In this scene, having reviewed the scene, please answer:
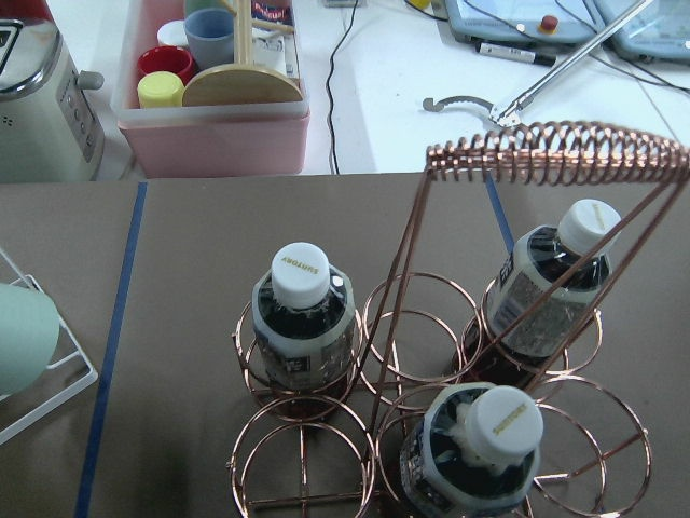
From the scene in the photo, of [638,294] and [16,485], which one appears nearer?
[16,485]

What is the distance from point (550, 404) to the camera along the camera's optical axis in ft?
1.461

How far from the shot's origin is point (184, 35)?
0.735 metres

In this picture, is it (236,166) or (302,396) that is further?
(236,166)

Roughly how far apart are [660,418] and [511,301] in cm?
23.3

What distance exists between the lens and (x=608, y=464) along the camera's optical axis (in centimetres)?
41.8

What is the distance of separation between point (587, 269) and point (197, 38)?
1.963ft

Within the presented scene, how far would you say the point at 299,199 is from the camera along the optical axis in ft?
1.849

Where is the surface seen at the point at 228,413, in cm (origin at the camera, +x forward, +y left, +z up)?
(42.4, 9.9, -12.8)

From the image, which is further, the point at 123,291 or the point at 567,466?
the point at 123,291

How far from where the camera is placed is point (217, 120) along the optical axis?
62.0 centimetres

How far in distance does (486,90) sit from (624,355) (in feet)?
1.791

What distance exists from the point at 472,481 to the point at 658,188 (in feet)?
0.504

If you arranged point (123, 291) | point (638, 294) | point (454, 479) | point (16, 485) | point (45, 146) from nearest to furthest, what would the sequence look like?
1. point (454, 479)
2. point (16, 485)
3. point (123, 291)
4. point (638, 294)
5. point (45, 146)

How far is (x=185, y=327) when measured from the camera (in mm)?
467

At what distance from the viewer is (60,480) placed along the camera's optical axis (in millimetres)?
387

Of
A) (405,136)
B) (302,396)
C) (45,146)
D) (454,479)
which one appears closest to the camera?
(454,479)

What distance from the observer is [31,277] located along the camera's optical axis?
481mm

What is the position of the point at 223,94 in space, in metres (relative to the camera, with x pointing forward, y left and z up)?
(0.607, 0.147, 0.202)

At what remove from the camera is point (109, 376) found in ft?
1.431

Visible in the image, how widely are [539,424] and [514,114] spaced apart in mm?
694

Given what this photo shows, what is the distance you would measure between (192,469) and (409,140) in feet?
1.858

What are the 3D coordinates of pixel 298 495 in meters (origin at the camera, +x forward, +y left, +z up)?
(0.390, 0.037, -0.182)
